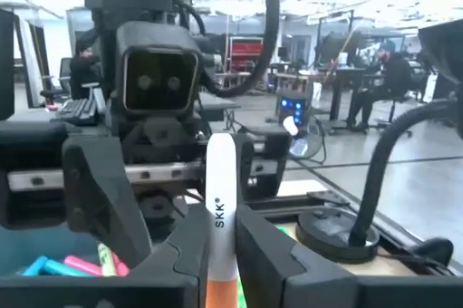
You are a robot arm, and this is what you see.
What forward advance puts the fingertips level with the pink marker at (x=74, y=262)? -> ~23.4 centimeters.
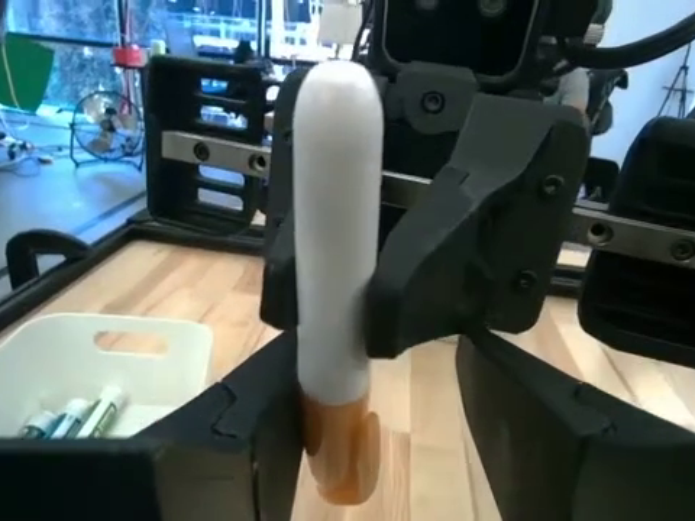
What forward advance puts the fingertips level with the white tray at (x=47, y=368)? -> ~20.8 centimeters.
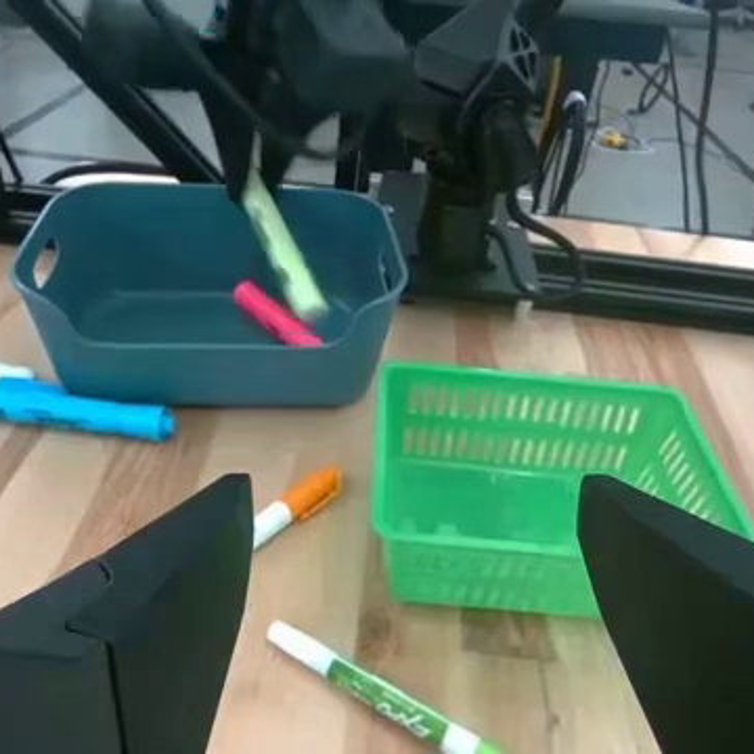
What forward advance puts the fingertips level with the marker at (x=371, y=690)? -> ~10.1 centimeters.
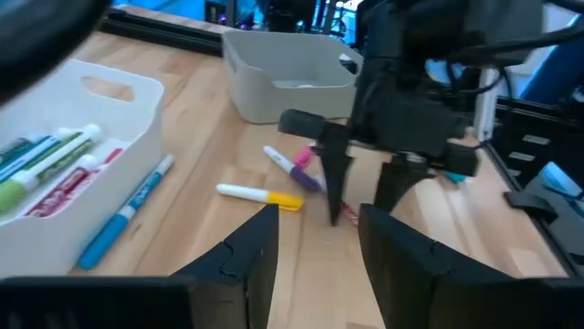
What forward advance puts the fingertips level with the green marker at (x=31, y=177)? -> ~13.5 centimeters.
